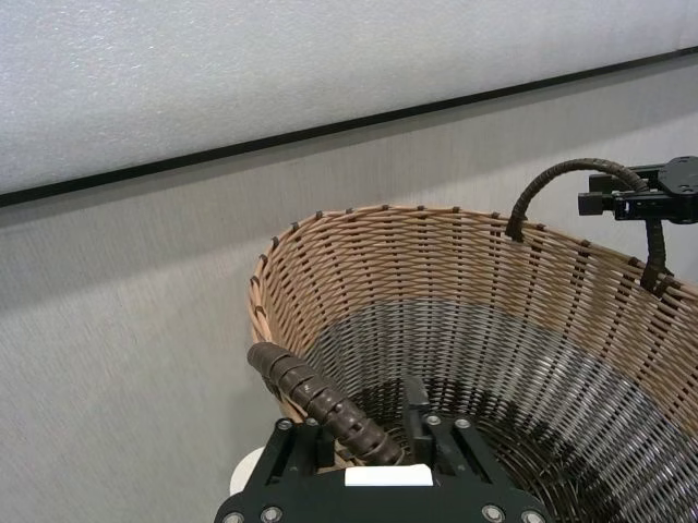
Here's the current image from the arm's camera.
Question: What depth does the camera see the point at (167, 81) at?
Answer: 40.2 centimeters

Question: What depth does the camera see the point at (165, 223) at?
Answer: 48.2 centimeters

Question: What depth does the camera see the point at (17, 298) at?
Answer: 44.6 centimeters

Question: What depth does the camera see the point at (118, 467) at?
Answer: 60.0 centimeters

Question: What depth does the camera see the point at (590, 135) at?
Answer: 74.0 centimeters

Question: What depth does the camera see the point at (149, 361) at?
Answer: 54.8 centimeters

